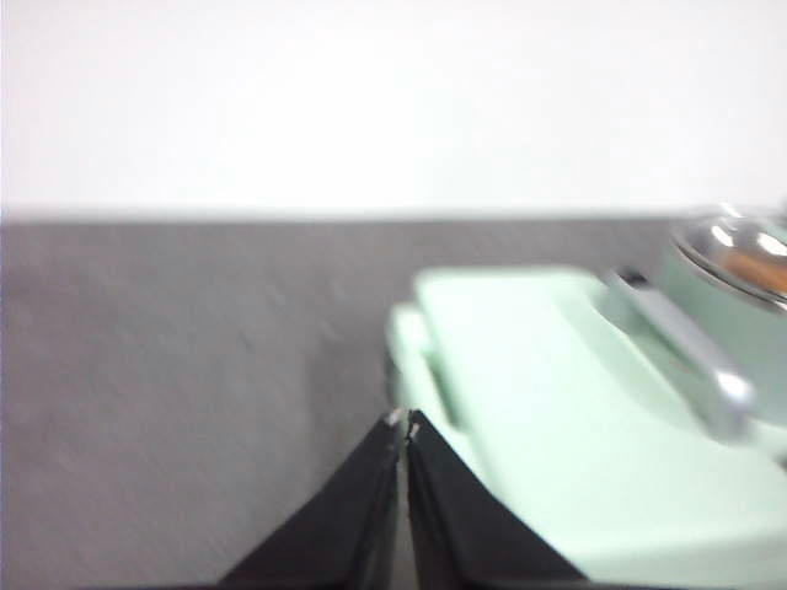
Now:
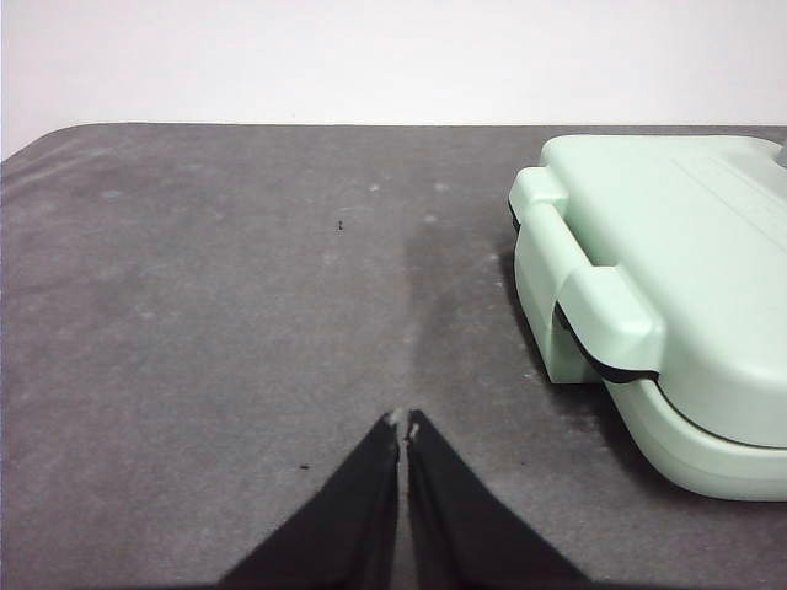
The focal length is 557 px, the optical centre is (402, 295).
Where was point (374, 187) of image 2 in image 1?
[277, 296]
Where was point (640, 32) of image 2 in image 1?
[507, 140]
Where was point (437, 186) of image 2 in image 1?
[335, 293]
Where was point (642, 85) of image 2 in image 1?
[512, 181]
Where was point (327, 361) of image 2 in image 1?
[237, 501]
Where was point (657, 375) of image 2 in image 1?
hidden
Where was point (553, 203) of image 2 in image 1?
[422, 353]
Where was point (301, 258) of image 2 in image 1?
[211, 386]
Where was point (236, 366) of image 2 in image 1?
[155, 514]
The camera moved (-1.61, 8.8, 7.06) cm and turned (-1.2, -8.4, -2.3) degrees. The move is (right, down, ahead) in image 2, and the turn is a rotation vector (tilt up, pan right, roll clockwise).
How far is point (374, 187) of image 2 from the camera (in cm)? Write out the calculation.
Same point in image 1: (277, 296)
Lens distortion: small
With the camera's turn undone = (277, 296) rotated by (1.2, 8.4, 2.3) degrees = (361, 281)
Shift in y = 281 - 187 = 94 px
Pixels from centre = 281 - 295 = -14 px
Depth = (focal length × move down - pixels from centre × move ahead) / shift = (557 × 8.8 - (-14) × 7.06) / 94 = (4901.6 - (-98.84)) / 94 = 5000.44 / 94 = 53.2 cm
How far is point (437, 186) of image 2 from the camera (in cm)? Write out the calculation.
Same point in image 1: (335, 293)
Lens distortion: small
With the camera's turn undone = (335, 293) rotated by (1.2, 8.4, 2.3) degrees = (417, 280)
Shift in y = 280 - 186 = 94 px
Pixels from centre = 280 - 295 = -15 px
Depth = (focal length × move down - pixels from centre × move ahead) / shift = (557 × 8.8 - (-15) × 7.06) / 94 = (4901.6 - (-105.9)) / 94 = 5007.5 / 94 = 53.3 cm
